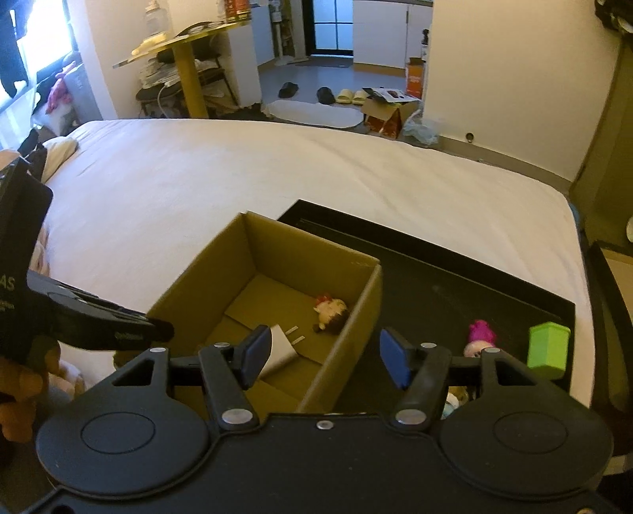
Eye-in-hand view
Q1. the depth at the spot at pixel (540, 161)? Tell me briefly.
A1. 1.17 m from the camera.

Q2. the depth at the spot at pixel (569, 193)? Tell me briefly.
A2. 1.13 m from the camera.

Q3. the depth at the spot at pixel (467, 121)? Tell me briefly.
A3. 1.23 m from the camera.

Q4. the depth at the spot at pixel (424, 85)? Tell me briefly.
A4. 1.26 m from the camera.

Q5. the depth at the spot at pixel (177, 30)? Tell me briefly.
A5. 1.21 m from the camera.

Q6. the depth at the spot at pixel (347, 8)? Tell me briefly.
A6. 2.14 m from the camera.

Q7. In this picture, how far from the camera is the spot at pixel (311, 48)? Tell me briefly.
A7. Estimated at 2.64 m.

